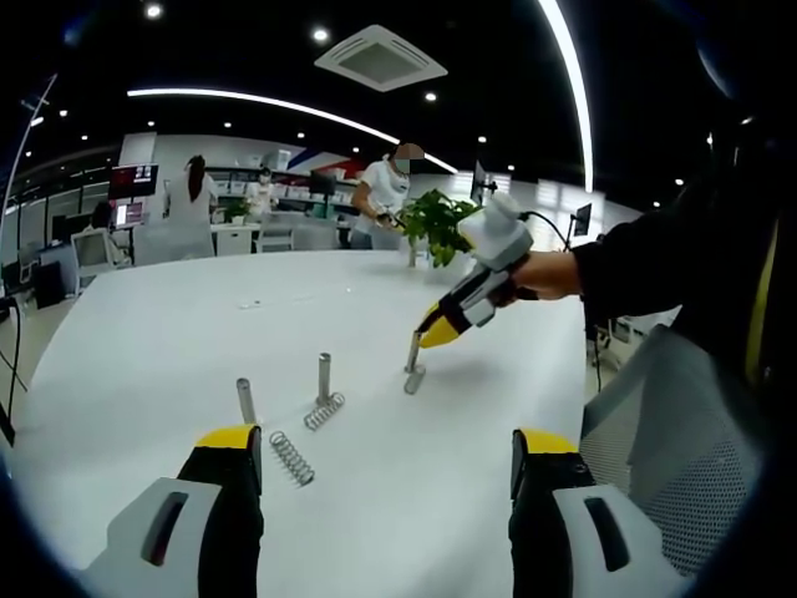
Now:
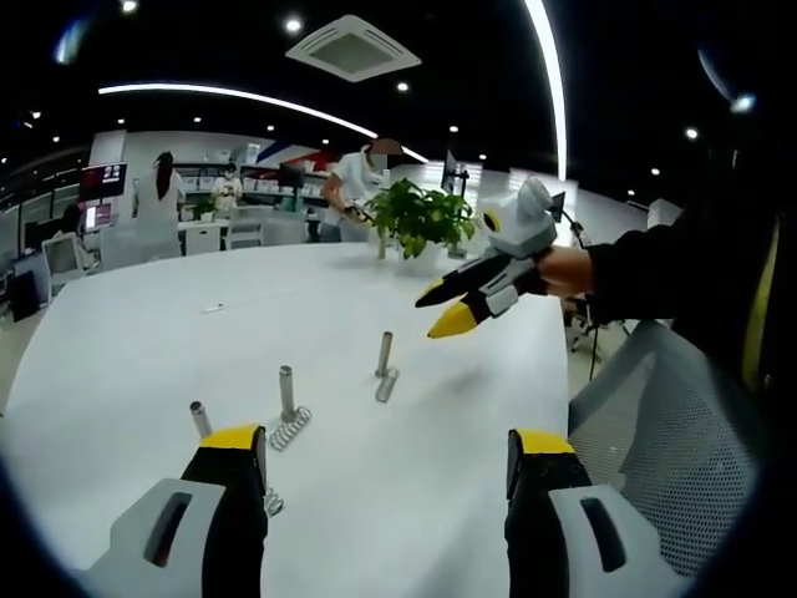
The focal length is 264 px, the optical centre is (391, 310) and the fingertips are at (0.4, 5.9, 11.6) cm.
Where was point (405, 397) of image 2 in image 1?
[431, 391]
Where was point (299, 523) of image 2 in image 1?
[325, 503]
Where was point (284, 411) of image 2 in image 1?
[319, 396]
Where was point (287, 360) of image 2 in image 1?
[325, 349]
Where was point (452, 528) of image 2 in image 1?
[465, 522]
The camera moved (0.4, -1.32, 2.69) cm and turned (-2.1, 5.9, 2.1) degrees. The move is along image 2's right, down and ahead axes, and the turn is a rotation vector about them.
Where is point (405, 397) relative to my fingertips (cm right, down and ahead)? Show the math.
Match in image 1: (431, 391)
Lens distortion: small
Without the rotation = (431, 391) rotated by (2.1, -5.9, -2.1) degrees = (406, 379)
Disparity in y = 379 - 397 = -18 px
Pixels from centre = 379 - 310 = 69 px
Depth = (focal length · move down - pixels from centre · move ahead) / disparity = (264 · (-1.32) - 69 · 2.69) / (-18) = (-348.48 - 185.61) / (-18) = -534.09 / (-18) = 29.7 cm
Right of the camera ≈ 1.7 cm
Down from the camera ≈ 10.2 cm
From the fingertips = (right, down, depth) - fingertips = (1.7, 10.2, 29.7) - (0.4, 5.9, 11.6) = (1.3, 4.3, 18.1) cm
If I closed now, would that point be between the fingertips? no
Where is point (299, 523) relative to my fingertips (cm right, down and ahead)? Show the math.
Match in image 1: (325, 503)
Lens distortion: too large to triangulate
Depth by eye ≈ 13.0 cm
Right of the camera ≈ -6.4 cm
Down from the camera ≈ 14.8 cm
From the fingertips = (right, down, depth) - fingertips = (-6.4, 14.8, 13.0) - (0.4, 5.9, 11.6) = (-6.8, 8.9, 1.4) cm
If I closed now, would that point be between the fingertips? no
